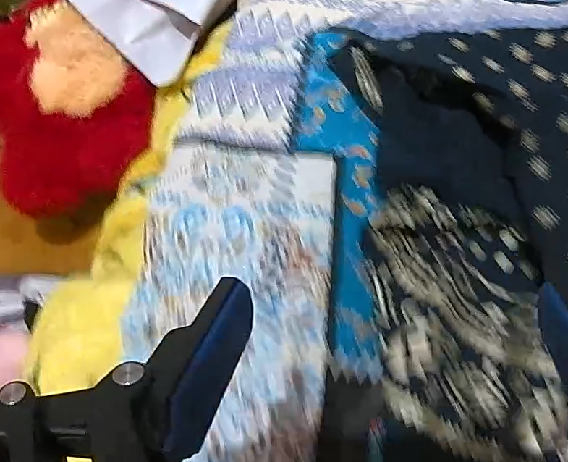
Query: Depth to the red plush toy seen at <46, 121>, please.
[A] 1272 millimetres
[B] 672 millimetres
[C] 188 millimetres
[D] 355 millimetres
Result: D
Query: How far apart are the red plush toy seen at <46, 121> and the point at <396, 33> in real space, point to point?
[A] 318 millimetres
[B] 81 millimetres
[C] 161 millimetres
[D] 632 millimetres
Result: A
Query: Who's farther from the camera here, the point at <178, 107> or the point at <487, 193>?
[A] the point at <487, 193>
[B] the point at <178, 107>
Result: B
